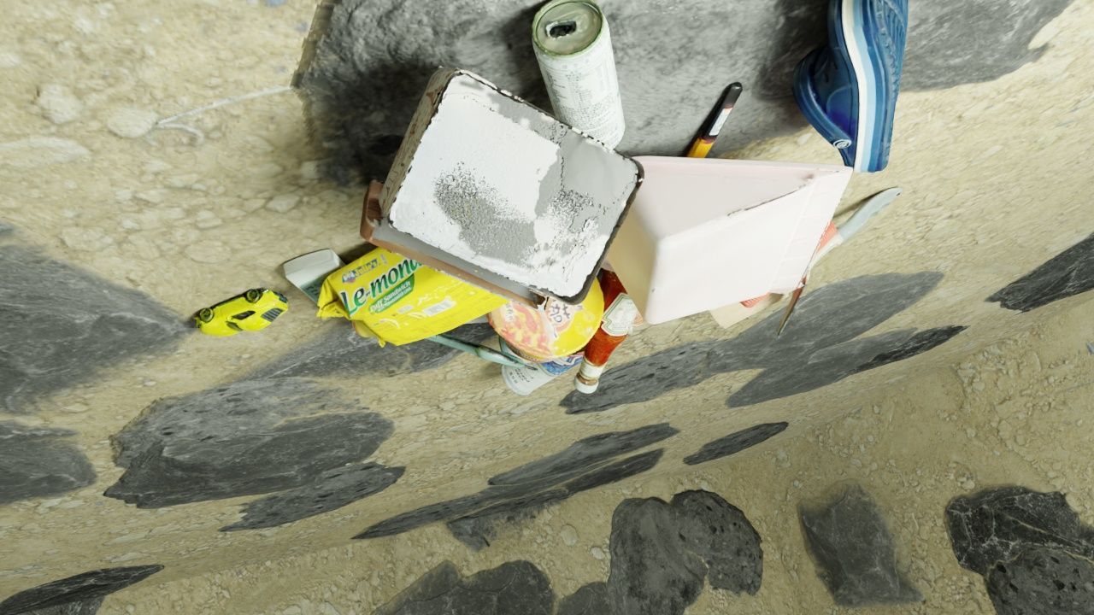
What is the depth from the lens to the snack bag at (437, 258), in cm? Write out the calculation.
Edge pixels: (369, 185), (540, 306)
Actual size across the view: about 23.3 cm
Size in the image = sqrt((540 - 369)^2 + (306 - 185)^2) = 209 px
Focal length: about 780 px
Distance from the camera = focal length * actual size / size in the image = 780 * 23.3 / 209 = 87.0 cm
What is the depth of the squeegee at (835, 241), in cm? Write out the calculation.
Edge pixels: (897, 187), (777, 329)
Actual size across the view: about 25.8 cm
Size in the image = sqrt((897 - 777)^2 + (329 - 187)^2) = 186 px
Distance from the camera = focal length * actual size / size in the image = 780 * 25.8 / 186 = 108.2 cm
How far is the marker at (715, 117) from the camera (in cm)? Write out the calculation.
Edge pixels: (740, 82), (694, 157)
Actual size across the view: about 9.0 cm
Size in the image = sqrt((740 - 694)^2 + (157 - 82)^2) = 88 px
Distance from the camera = focal length * actual size / size in the image = 780 * 9.0 / 88 = 79.8 cm
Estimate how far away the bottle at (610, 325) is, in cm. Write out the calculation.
Edge pixels: (617, 275), (586, 394)
Actual size across the view: about 16.2 cm
Size in the image = sqrt((617 - 586)^2 + (394 - 275)^2) = 123 px
Distance from the camera = focal length * actual size / size in the image = 780 * 16.2 / 123 = 102.7 cm
